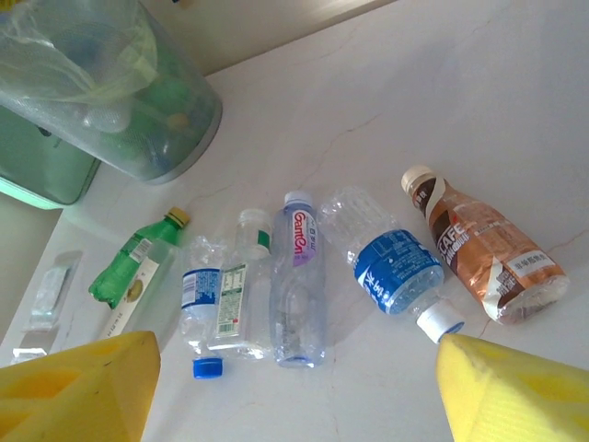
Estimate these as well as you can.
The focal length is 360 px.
- How far does the brown bottle at 483,251 lie from the point of view of this shot? Tell me briefly.
- I'd say 26.3 cm.
- Which is closer to the camera if you compare the surface at 493,426 and the surface at 577,134? Tell me briefly.
- I'd say the surface at 493,426.
- hey which is further back, the surface at 97,161 or the surface at 216,400
Tell me briefly.
- The surface at 97,161, I'd say.
- dist the brown bottle at 483,251 to the surface at 557,163? Tell me briefly.
- Roughly 13.5 cm in a straight line.
- Estimate how far the surface at 97,161 lies from the surface at 577,134 in the physical scene. Tell me briefly.
- Roughly 81.9 cm in a straight line.
- Which has the lower depth value, the surface at 457,212 or the surface at 290,59? Tell me briefly.
- The surface at 457,212 is closer.
- Can you estimate how far the surface at 216,400 is from the surface at 493,426? Tell me briefly.
- I'd say 37.0 cm.
